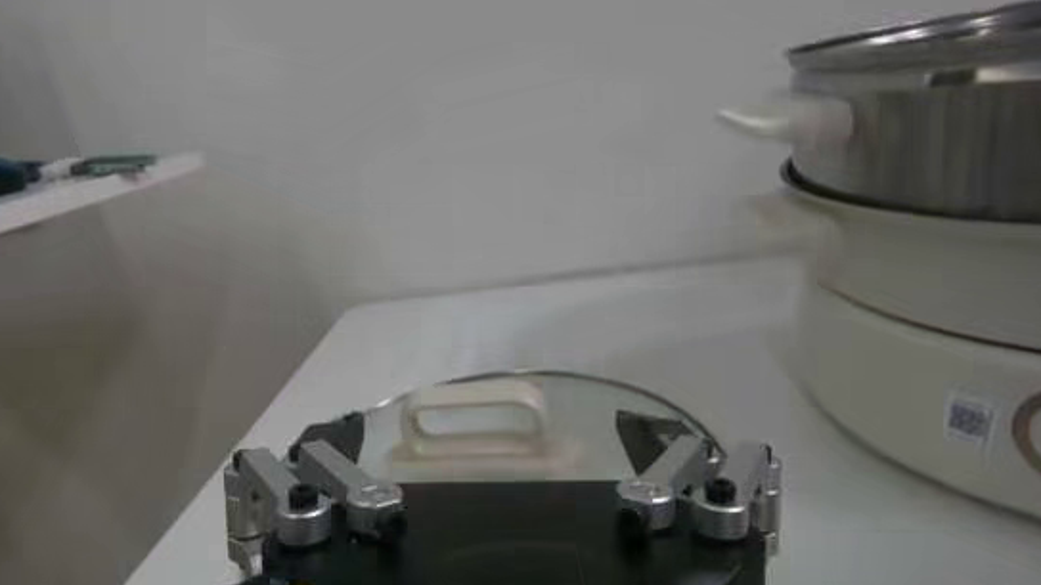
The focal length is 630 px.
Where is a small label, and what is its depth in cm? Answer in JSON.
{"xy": [971, 415], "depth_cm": 28.1}
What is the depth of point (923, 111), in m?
0.264
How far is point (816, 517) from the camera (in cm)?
30.9
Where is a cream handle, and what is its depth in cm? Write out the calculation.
Position in the image: (800, 119)
Edges: (722, 121), (852, 121)
Span in pixels = 852 - 722 = 130 px
Physical span ~ 6.4 cm
Depth = focal length * physical span / span in pixels = 630 * 6.4 / 130 = 31.0 cm
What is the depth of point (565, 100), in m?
0.653
